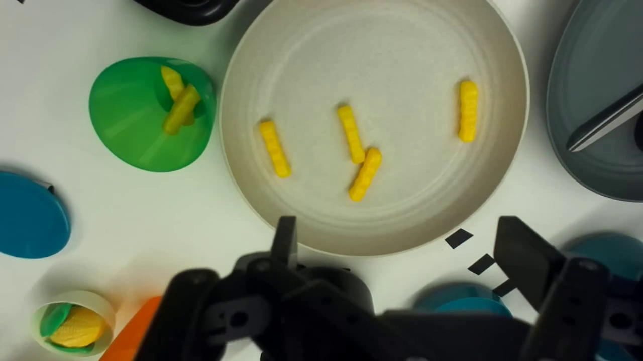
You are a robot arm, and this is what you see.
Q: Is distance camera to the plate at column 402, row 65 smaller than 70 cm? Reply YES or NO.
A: YES
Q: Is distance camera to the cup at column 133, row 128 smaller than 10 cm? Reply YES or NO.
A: NO
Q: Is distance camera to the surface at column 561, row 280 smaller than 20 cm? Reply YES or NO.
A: YES
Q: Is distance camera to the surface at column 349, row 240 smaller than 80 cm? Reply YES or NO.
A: YES
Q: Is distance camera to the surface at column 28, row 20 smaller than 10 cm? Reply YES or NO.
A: NO
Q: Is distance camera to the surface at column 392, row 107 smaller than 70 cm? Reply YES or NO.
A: YES
